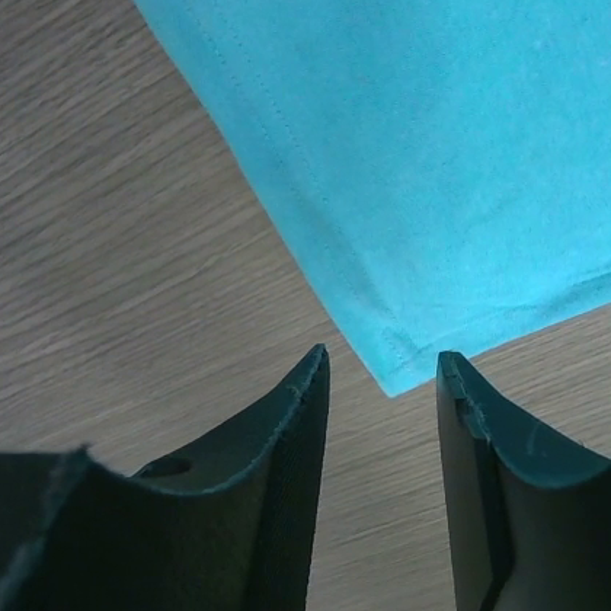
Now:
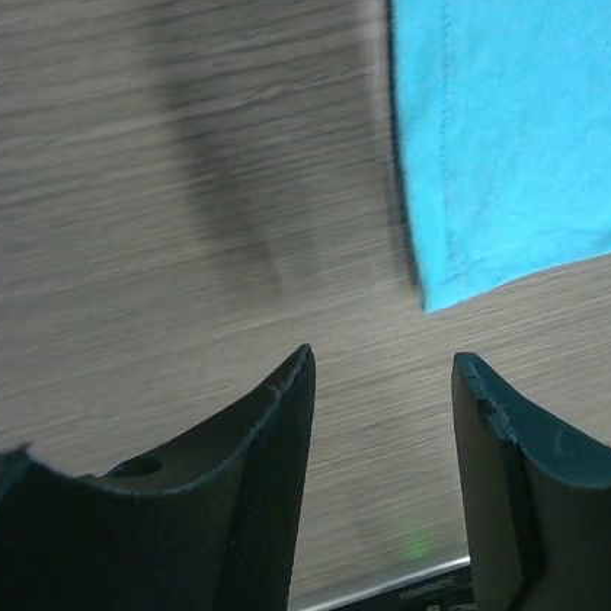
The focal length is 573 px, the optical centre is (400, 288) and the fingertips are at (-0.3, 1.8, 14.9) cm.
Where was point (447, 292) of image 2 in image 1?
[401, 378]
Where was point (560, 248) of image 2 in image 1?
[502, 325]
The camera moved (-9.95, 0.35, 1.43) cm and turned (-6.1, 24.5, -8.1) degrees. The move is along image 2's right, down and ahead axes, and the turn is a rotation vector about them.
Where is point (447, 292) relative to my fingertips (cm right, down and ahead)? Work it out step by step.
Same point in image 1: (401, 378)
Lens distortion: small
Corrected for the turn = (401, 378) rotated by (6.1, -24.5, 8.1) degrees = (132, 302)
Shift in x = 132 − 447 = -315 px
Pixels from centre = 132 − 400 = -268 px
Depth = (focal length × move right − pixels from centre × move ahead) / shift = (573 × (-9.95) − (-268) × 1.43) / (-315) = (-5701.35 − (-383.24)) / (-315) = -5318.11 / (-315) = 16.9 cm
Right of the camera = (x − centre x) × depth / focal length = (447 − 400) × 16.9 / 573 = 1.4 cm
Down from the camera = (y − centre y) × depth / focal length = (292 − 288) × 16.9 / 573 = 0.1 cm
From the fingertips = (right, down, depth) − fingertips = (1.4, 0.1, 16.9) − (-0.3, 1.8, 14.9) = (1.7, -1.7, 2.0) cm
If I closed now, would that point be between the fingertips? no
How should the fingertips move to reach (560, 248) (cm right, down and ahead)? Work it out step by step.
Same point in image 1: (502, 325)
Lens distortion: small
Corrected for the turn = (502, 325) rotated by (6.1, -24.5, 8.1) degrees = (251, 260)
Shift in x = 251 − 560 = -309 px
Pixels from centre = 251 − 400 = -149 px
Depth = (focal length × move right − pixels from centre × move ahead) / shift = (573 × (-9.95) − (-149) × 1.43) / (-309) = (-5701.35 − (-213.07)) / (-309) = -5488.28 / (-309) = 17.8 cm
Right of the camera = (x − centre x) × depth / focal length = (560 − 400) × 17.8 / 573 = 5.0 cm
Down from the camera = (y − centre y) × depth / focal length = (248 − 288) × 17.8 / 573 = -1.2 cm
From the fingertips = (right, down, depth) − fingertips = (5.0, -1.2, 17.8) − (-0.3, 1.8, 14.9) = (5.3, -3.0, 2.9) cm
If I closed now, would that point be between the fingertips? no
